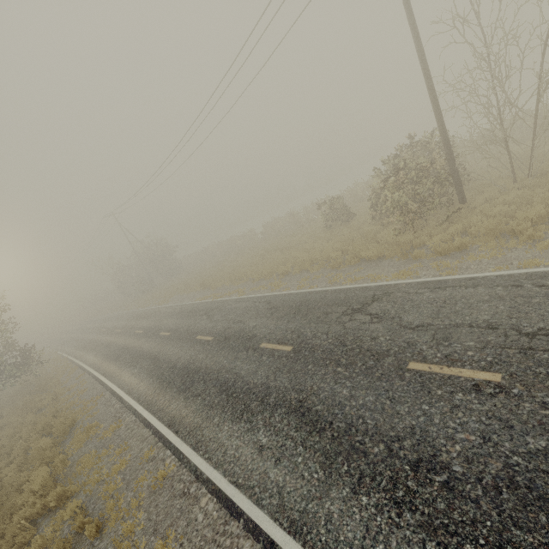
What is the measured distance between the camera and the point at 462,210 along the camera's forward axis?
10.7 m

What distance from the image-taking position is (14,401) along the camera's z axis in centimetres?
1984

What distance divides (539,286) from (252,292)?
40.8 ft

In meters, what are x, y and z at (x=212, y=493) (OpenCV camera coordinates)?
(-1.24, 4.38, 5.48)

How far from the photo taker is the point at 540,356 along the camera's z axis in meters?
4.52

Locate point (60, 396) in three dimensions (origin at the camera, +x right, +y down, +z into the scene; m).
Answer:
(-12.52, 7.15, 16.06)

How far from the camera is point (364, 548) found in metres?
3.54

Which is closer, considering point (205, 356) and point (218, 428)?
point (218, 428)

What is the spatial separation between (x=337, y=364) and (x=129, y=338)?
17741 millimetres

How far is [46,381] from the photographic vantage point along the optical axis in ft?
66.5

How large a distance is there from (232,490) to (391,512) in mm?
2943

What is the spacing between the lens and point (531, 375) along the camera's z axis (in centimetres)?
433

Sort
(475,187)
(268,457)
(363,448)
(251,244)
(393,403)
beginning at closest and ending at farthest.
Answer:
(363,448) → (393,403) → (268,457) → (475,187) → (251,244)

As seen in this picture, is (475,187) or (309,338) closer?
(309,338)

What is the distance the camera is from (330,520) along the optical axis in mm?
3990

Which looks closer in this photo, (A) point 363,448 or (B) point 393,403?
(A) point 363,448

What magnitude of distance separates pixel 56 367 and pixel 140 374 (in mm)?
18010

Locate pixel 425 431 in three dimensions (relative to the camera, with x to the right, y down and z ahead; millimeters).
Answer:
(2402, 2498, 4355)

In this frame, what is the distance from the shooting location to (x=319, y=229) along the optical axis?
70.8 ft

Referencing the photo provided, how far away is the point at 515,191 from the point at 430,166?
3104 mm

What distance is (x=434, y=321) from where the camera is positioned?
6.45 meters

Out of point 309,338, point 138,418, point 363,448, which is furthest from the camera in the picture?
point 138,418
